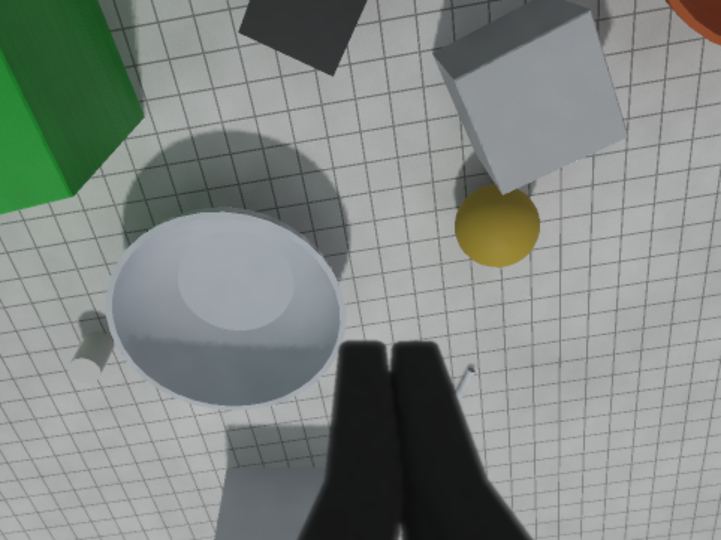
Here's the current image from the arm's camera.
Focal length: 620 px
**Depth to the spot at pixel <488, 470>, please. Use m. Reply in plain English.**
Depth: 0.410 meters.

**Need to know how much deeper the bin at <258, 534> is than the block at <533, 90>. Use m. Reply in plain English.**
Looks like 0.122 meters.

**Find the distance between the bowl at <226, 308> and the camera. Use m. Reply in plain English.**
The camera is 0.331 meters from the bowl at <226, 308>.

**At what distance from the camera does the cap at <91, 358> appear? Use m. Reply in plain English.**
Estimated at 0.321 meters.

